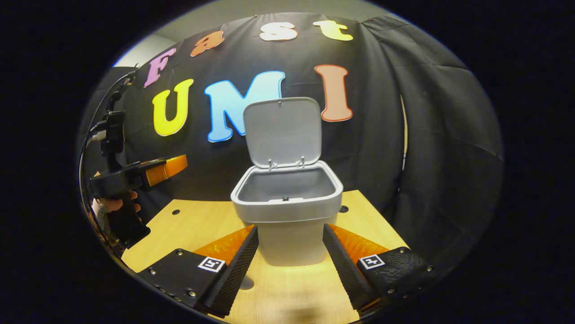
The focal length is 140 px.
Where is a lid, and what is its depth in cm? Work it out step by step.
Location: (283, 133)
Edges: (245, 137), (321, 128)
Span in the image = √((321 - 245)² + (137 - 128)²) = 77 px
Physical span ≈ 19.6 cm
Distance = focal length × physical span / span in the image = 140 × 19.6 / 77 = 35.6 cm
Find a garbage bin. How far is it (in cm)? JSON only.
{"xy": [287, 211], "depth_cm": 23.0}
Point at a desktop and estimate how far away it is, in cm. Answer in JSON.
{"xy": [188, 225], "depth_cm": 48.8}
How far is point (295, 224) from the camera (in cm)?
24.1
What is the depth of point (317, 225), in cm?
24.3
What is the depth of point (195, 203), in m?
0.67
